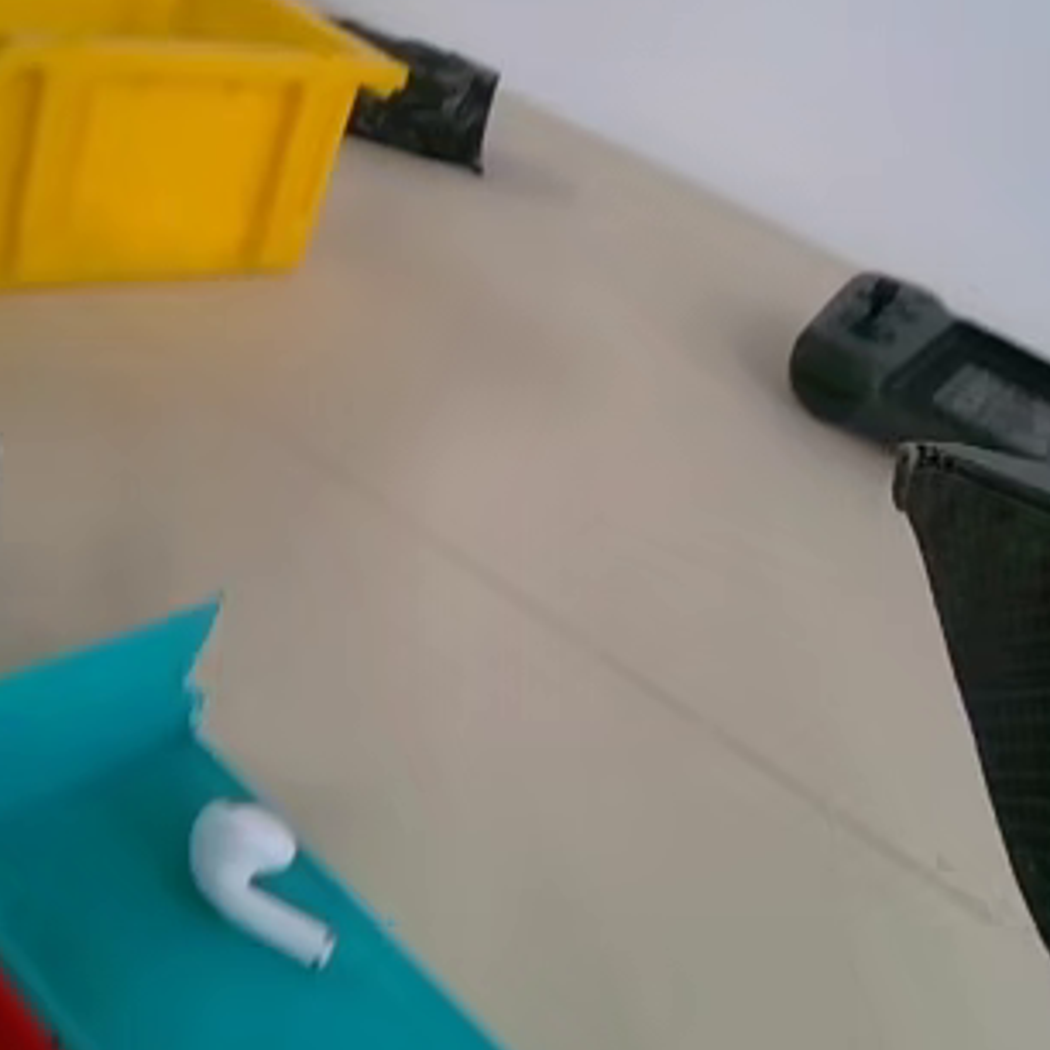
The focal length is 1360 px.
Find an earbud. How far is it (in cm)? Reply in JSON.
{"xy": [238, 842], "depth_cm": 24.6}
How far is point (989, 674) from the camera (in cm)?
8.9
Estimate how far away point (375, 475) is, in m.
0.411
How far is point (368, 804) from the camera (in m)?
0.291
